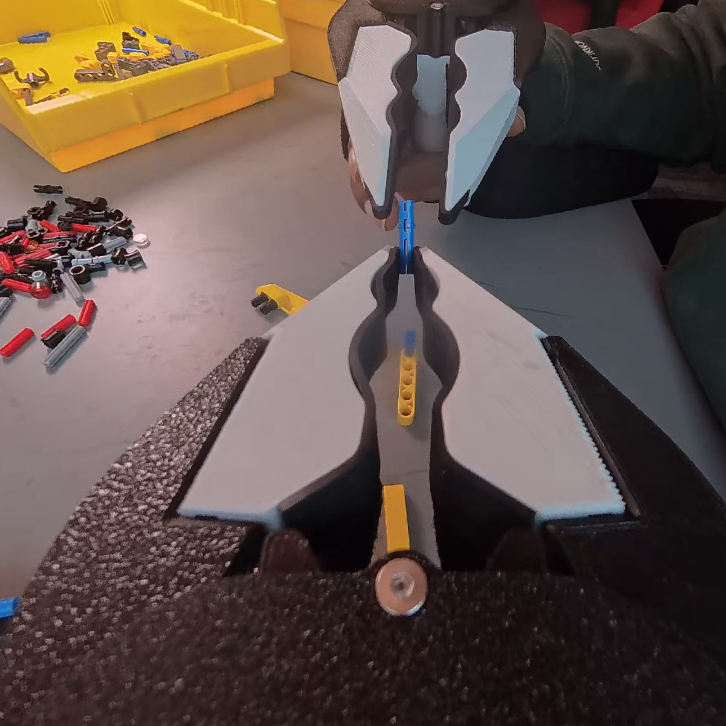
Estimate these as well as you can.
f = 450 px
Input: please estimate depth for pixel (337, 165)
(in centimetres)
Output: about 33.9cm
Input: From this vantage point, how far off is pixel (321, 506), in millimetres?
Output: about 71mm
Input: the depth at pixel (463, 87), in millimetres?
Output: about 155mm
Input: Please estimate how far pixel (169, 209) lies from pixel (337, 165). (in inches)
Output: about 4.8in
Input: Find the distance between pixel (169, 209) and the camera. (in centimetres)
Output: about 30.8cm
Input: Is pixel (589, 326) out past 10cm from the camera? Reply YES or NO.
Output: YES
